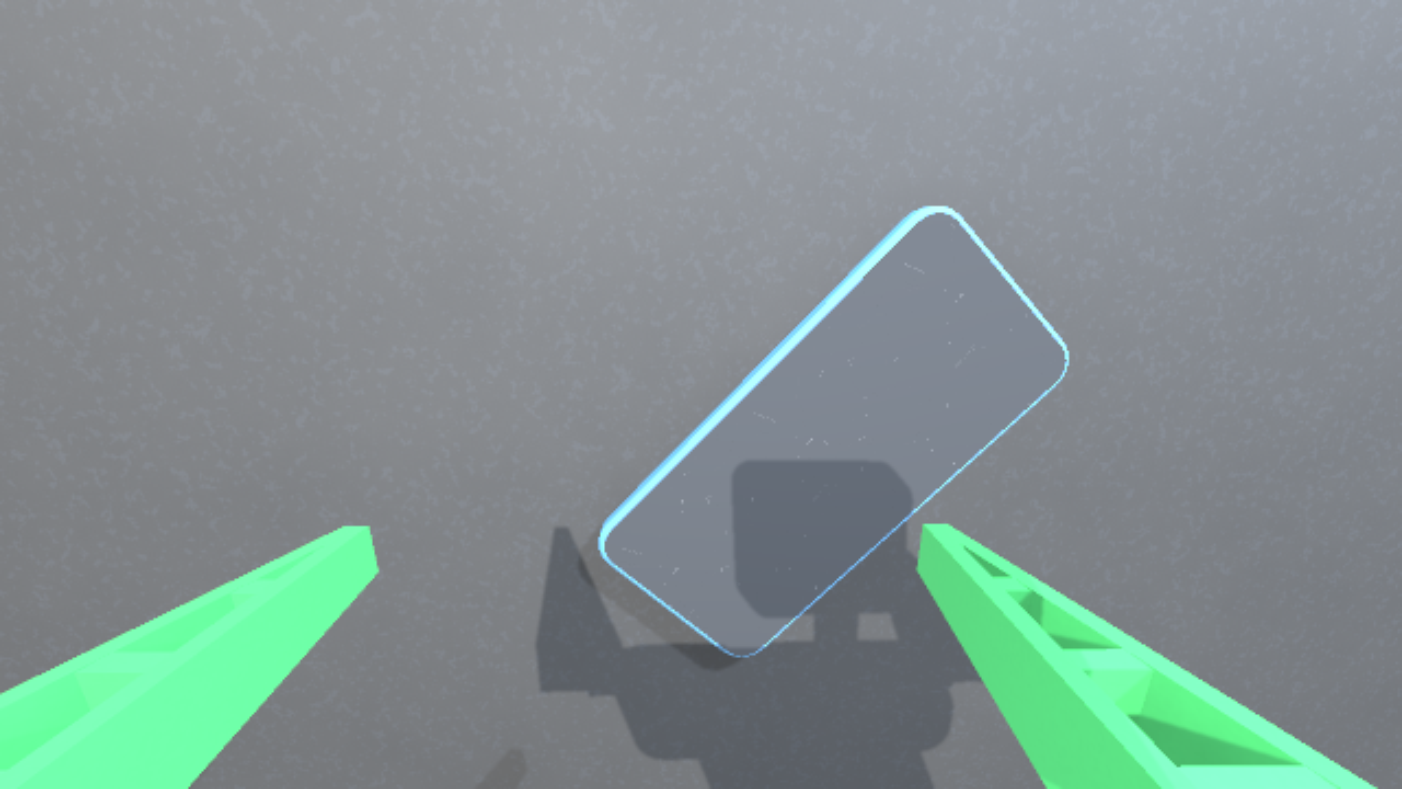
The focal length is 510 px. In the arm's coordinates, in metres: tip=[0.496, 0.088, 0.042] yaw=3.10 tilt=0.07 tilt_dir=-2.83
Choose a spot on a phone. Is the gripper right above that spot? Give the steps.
Phone: pixel (837, 435)
Going straight down, the gripper lands at: (654, 417)
Error right in the image ≈ 0.058 m
Error up in the image ≈ -0.005 m
Image right, in the arm's axes = (cos(yaw), sin(yaw)) = (cos(3.10), sin(3.10)) = (-0.999, 0.042)
Image up, in the arm's axes = (-sin(yaw), cos(yaw)) = (-0.042, -0.999)
Move = error right × image right + error up × image up = 0.058 × (-0.999, 0.042) + (-0.005) × (-0.042, -0.999) = (-0.058, 0.007) m
Goal = tip + move = (0.496, 0.088) + (-0.058, 0.007) = (0.438, 0.095) m
Distance to move = √((-0.058)² + 0.007²) = 0.058 m
Lined up (within 0.02 m)? 0.058 ≥ 0.02, so no
